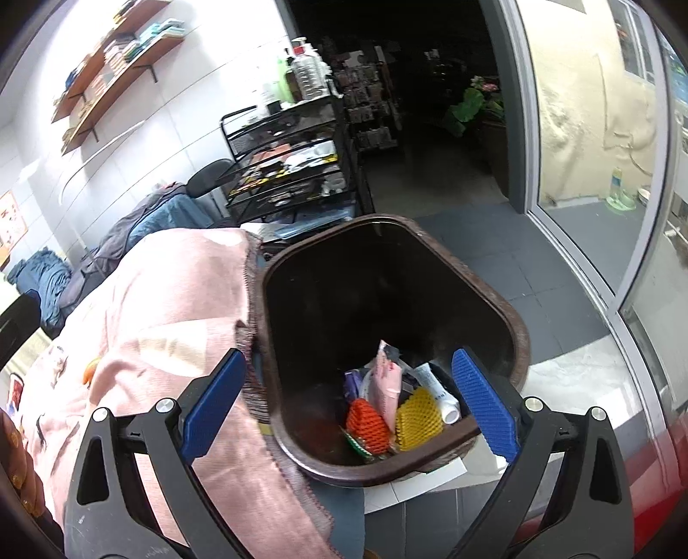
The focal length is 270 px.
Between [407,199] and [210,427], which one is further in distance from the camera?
[407,199]

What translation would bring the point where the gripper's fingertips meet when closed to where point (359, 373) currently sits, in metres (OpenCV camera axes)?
(0.017, 0.137, 0.328)

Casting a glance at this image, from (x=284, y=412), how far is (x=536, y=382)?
0.83 meters

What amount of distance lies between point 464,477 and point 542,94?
1580mm

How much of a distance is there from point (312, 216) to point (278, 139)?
250 mm

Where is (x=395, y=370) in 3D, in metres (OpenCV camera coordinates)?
(0.057, 0.114, 0.309)

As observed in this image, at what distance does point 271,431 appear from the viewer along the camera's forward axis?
0.539 feet

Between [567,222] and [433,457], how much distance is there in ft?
4.91

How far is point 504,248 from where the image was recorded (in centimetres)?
115.1

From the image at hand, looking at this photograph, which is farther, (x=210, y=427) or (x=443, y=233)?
(x=443, y=233)

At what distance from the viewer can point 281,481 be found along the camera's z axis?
0.14 metres

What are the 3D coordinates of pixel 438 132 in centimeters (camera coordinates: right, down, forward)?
(113.8, -185.6, 288.6)

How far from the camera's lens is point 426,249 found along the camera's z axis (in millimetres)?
289

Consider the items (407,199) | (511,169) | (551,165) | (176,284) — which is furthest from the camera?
(407,199)

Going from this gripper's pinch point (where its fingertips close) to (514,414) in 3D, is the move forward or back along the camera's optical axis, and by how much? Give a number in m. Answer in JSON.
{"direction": "back", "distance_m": 0.067}

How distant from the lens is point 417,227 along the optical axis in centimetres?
30.9

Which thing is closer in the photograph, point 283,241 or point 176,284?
point 176,284

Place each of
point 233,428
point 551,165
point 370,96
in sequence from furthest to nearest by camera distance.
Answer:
point 370,96 > point 551,165 > point 233,428

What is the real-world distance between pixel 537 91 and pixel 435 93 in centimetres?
230.4

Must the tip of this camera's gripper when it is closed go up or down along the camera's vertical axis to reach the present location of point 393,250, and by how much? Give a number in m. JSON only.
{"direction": "up", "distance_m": 0.074}

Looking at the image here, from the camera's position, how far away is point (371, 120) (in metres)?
2.71

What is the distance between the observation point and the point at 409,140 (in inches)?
117.40

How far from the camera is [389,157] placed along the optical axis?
9.064ft

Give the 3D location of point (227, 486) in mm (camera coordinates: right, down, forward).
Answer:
(-76, 131, 113)

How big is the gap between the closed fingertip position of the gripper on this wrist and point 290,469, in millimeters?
112

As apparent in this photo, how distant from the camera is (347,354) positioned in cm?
47.2

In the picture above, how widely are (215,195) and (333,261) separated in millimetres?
1153
